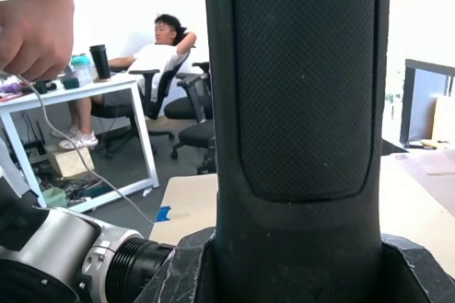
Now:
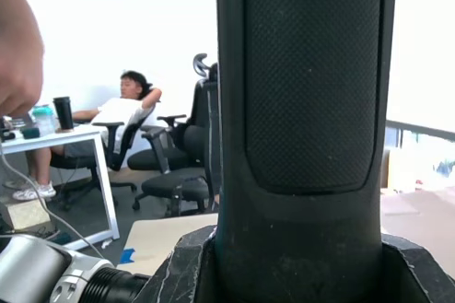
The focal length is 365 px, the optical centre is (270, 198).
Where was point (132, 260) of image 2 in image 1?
[168, 218]
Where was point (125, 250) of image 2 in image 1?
[162, 208]
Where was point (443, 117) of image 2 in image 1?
out of view
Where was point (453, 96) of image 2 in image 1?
out of view
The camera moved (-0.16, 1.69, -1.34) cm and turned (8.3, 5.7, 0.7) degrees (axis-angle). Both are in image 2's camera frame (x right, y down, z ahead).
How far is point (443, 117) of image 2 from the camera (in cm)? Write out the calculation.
Match in image 1: out of view, so can't triangulate
Estimated depth ≈ 110.1 cm
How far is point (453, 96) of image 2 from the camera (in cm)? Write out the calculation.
Match in image 1: out of view, so can't triangulate
Estimated depth ≈ 106.3 cm
